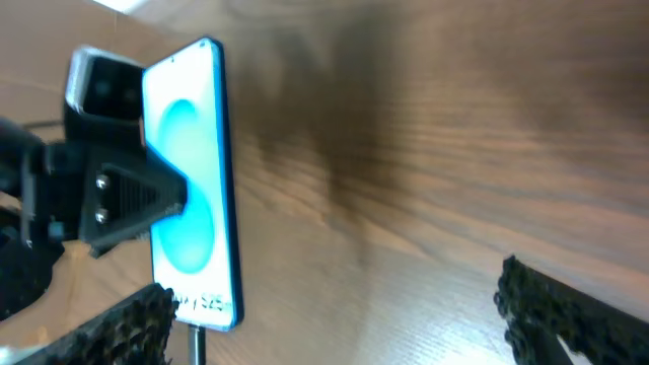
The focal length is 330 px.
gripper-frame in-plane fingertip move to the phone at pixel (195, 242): Left: 7 centimeters; down: 4 centimeters.
